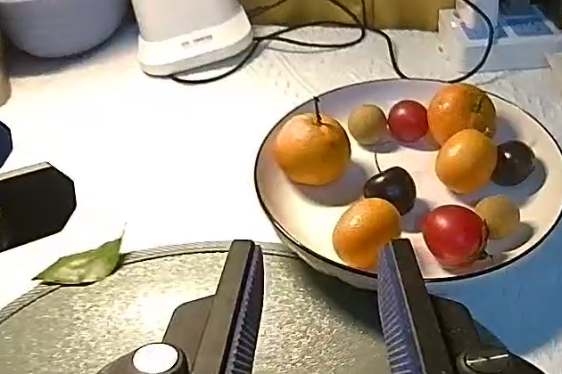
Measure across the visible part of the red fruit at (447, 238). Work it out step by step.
True size: about 2.9 cm
Opposite edges: (431, 252), (478, 215)
Size in the image = sqrt((478 - 431)^2 + (252 - 215)^2) = 60 px
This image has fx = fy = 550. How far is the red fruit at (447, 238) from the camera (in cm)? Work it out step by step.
Distance = focal length * true size / size in the image = 550 * 2.9 / 60 = 26.6 cm
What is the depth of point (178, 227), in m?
0.31
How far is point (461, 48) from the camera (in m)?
0.42
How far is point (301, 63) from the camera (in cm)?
46.4
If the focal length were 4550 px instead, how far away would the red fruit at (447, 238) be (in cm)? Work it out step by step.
Distance = focal length * true size / size in the image = 4550 * 2.9 / 60 = 219.9 cm
